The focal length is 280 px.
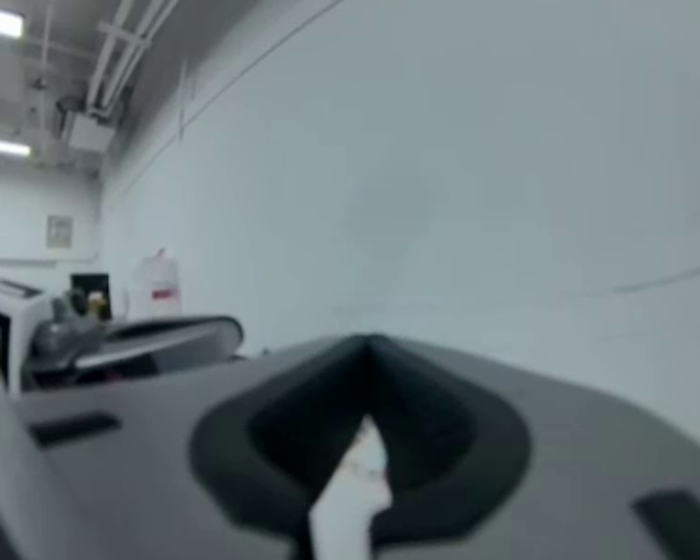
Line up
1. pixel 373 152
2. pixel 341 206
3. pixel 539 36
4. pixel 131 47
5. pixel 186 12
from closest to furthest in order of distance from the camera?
pixel 539 36
pixel 373 152
pixel 341 206
pixel 131 47
pixel 186 12

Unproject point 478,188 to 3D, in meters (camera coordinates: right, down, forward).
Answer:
(0.289, -0.195, 0.567)

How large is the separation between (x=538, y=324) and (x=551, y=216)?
0.753 feet

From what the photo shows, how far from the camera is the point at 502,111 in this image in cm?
49.6

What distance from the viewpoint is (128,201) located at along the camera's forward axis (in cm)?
253.4

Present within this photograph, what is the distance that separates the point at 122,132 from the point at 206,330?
4.52 metres

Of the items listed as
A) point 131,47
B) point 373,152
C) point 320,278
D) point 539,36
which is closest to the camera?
point 539,36

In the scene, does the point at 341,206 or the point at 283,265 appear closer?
the point at 341,206

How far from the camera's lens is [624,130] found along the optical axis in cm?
35.4

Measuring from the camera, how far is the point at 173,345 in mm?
157

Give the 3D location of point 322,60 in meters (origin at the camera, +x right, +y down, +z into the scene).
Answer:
(-0.108, -0.746, 0.778)

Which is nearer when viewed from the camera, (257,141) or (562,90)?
(562,90)

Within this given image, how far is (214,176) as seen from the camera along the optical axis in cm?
126.2

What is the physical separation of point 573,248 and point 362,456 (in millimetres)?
639

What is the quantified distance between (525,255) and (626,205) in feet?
0.76

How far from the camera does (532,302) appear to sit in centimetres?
53.9

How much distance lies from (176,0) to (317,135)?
1.39 meters

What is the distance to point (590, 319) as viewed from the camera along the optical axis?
470mm

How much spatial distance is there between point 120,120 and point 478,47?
405.9 cm

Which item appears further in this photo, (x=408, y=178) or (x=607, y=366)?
(x=408, y=178)

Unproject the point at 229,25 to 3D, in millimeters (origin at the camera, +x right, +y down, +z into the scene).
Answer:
(-820, -1542, 1238)

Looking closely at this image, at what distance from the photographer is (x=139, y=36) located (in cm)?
116.8

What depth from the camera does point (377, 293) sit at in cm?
77.3
